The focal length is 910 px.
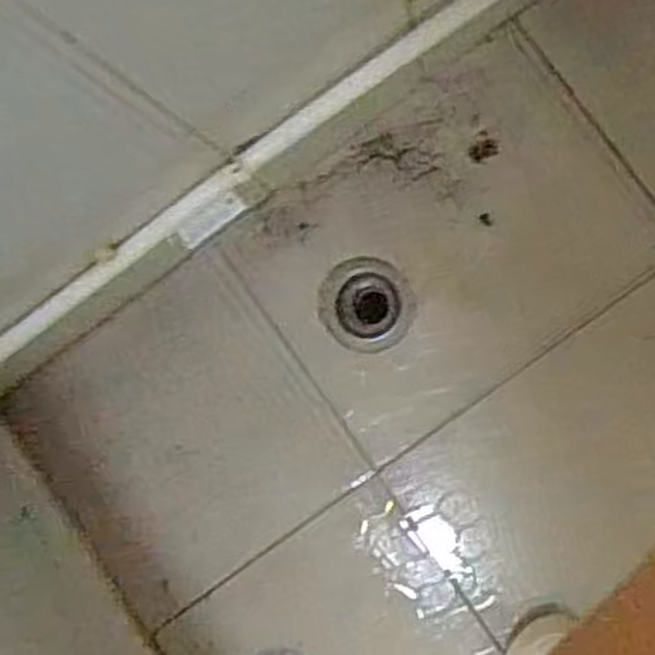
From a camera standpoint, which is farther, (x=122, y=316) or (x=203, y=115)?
(x=122, y=316)

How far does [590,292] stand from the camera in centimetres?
97.5

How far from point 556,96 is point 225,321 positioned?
43.1cm

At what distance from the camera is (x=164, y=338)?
101.0 centimetres

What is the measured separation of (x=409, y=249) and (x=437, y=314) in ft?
0.255

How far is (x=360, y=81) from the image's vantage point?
824 mm

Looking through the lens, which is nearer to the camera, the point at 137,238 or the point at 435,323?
the point at 137,238

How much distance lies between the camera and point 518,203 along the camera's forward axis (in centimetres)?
96.7

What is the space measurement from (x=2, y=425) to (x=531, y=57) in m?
0.667

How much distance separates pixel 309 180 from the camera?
98.5cm

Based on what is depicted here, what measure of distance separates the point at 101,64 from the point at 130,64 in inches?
0.89

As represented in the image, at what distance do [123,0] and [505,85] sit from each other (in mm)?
419

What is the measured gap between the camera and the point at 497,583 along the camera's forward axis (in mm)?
977

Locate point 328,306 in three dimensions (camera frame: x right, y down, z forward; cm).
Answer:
(0.2, -2.3, 98.7)

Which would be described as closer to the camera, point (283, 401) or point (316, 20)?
point (316, 20)

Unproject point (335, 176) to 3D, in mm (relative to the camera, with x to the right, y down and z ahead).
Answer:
(9, -165, 982)

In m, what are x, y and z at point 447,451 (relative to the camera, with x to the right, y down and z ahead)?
(0.131, 0.136, 0.987)

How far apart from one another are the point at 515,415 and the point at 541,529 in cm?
12.7

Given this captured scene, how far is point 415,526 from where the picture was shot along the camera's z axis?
0.977 metres

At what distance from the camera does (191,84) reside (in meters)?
0.749

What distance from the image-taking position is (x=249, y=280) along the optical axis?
0.996 m
